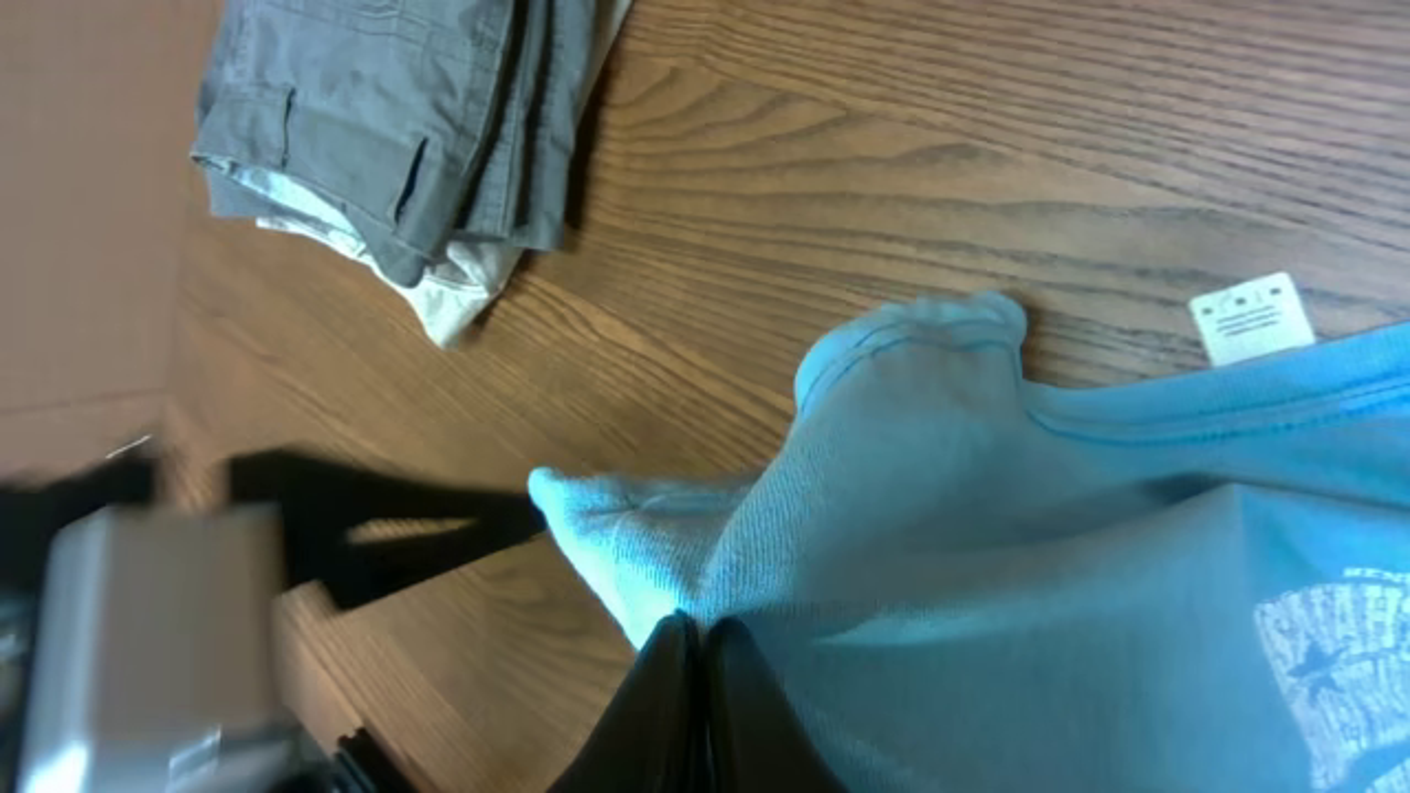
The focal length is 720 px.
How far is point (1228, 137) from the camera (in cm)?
21.8
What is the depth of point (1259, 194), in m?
0.21
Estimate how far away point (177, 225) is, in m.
0.67
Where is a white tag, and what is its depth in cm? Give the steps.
Location: (1250, 318)
Endpoints: (1241, 285), (1261, 353)
Apparent span = sqrt((1261 - 1241)**2 + (353 - 285)**2) = 71 px
Real span ~ 2.1 cm
Depth = focal length * real span / apparent span = 720 * 2.1 / 71 = 21.3 cm
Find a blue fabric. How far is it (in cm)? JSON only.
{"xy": [1065, 584], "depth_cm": 19.7}
